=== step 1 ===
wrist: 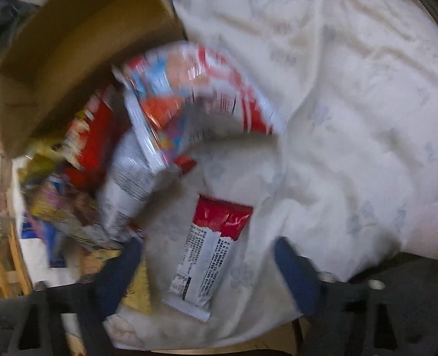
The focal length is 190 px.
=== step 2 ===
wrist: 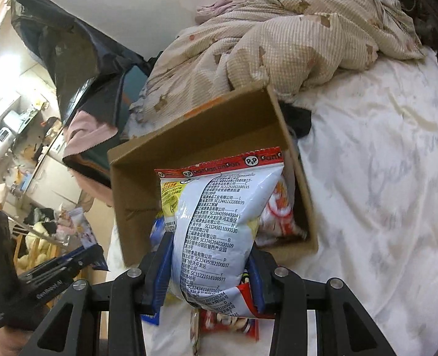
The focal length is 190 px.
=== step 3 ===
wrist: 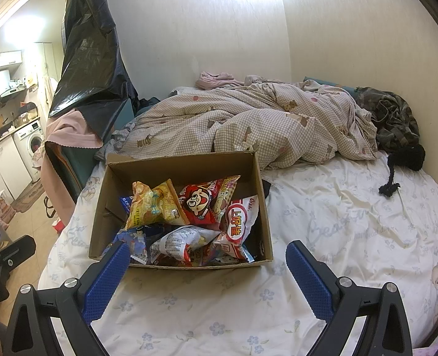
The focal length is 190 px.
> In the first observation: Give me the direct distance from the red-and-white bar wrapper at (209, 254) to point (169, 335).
Roughly 10.2 centimeters.
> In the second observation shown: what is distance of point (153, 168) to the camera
Roughly 36.2 centimeters from the viewpoint.
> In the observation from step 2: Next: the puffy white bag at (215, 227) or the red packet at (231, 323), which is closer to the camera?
The puffy white bag is in front.
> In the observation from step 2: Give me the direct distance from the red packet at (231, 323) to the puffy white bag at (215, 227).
Roughly 17.8 centimeters in a straight line.
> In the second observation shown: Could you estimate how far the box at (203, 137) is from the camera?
28.8 centimeters.
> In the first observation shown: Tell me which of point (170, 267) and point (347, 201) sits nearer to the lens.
Point (347, 201) is closest.
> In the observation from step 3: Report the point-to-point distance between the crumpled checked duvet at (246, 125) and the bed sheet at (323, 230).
35.8 centimeters
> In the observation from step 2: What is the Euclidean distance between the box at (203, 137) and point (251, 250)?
Close to 22.2 centimeters.
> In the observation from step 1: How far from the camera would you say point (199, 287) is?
It's 13.6 centimeters away.
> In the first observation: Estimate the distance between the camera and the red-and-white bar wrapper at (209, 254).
It's roughly 13.9 centimeters from the lens.
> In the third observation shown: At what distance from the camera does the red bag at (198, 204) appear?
30.0 centimeters from the camera.
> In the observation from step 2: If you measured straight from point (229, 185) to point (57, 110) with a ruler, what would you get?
About 336.0 centimeters, straight-line.
